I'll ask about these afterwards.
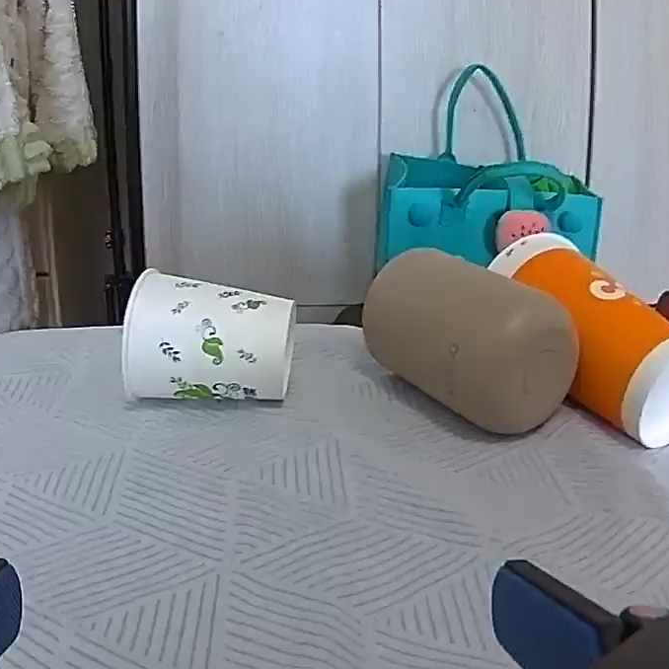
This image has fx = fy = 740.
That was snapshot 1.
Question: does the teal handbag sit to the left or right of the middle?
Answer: right

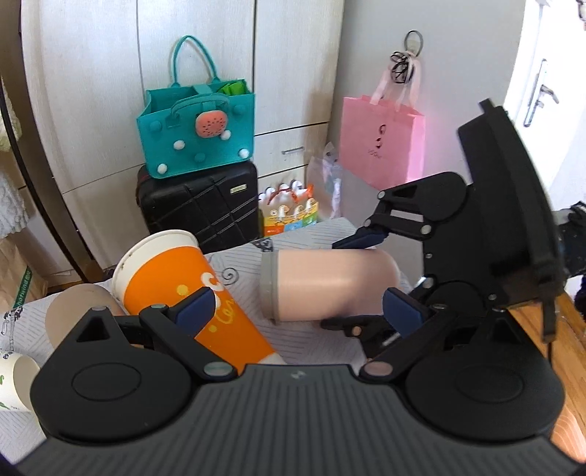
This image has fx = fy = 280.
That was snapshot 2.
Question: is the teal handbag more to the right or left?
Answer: left

